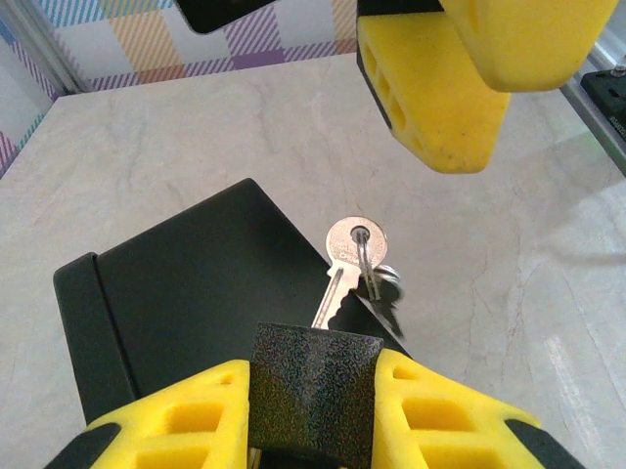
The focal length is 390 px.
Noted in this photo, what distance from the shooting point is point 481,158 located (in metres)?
0.110

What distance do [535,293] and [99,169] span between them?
49.4 cm

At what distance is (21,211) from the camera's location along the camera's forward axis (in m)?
0.453

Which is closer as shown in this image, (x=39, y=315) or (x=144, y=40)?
(x=39, y=315)

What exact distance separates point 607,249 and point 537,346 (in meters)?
0.111

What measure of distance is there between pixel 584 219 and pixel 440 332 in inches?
6.67

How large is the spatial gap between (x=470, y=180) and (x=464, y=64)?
28.2 centimetres

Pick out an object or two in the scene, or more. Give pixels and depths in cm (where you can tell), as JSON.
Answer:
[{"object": "black box", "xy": [186, 293]}, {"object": "key", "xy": [344, 257]}, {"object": "padlock", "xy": [313, 390], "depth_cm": 8.3}]

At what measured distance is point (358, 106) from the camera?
47.9 cm

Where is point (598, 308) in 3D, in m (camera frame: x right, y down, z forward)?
(0.215, 0.054, 0.281)

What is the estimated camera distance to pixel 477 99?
0.376 feet

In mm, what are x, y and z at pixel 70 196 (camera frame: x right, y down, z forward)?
(-283, -47, 456)

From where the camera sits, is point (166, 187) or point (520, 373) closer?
point (520, 373)

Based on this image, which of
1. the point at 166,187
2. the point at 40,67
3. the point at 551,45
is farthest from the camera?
the point at 40,67

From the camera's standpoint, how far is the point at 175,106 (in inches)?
21.57

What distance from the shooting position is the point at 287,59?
648 mm

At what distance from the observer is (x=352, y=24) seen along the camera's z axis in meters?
0.604

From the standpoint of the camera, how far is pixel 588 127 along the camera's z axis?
0.396 m
